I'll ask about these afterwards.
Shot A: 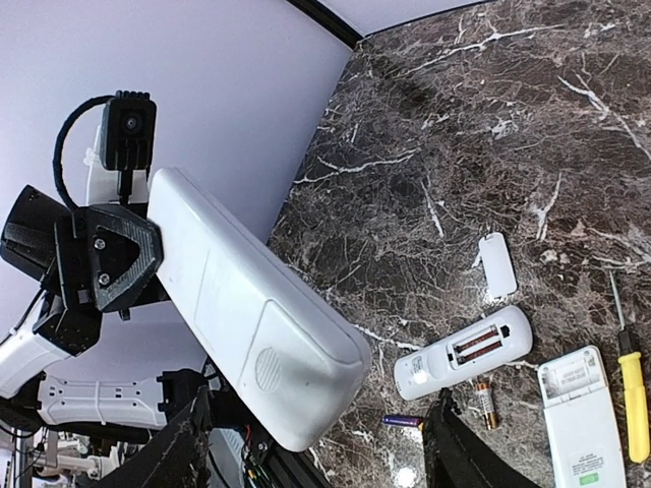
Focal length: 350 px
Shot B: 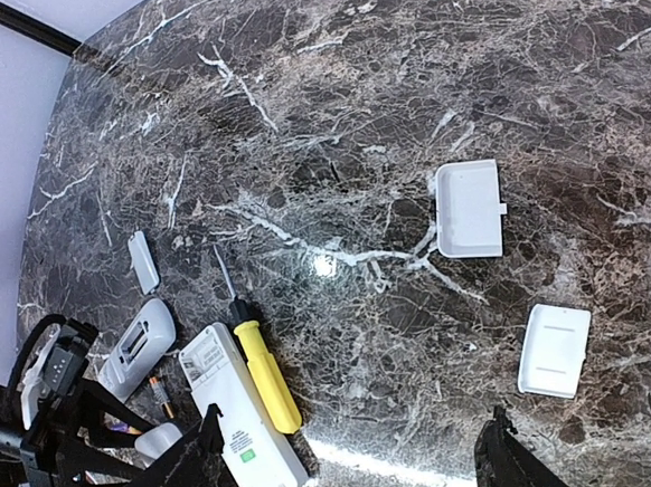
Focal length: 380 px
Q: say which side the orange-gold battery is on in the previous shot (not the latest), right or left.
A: Right.
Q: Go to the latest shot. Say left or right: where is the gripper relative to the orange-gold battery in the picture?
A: Right.
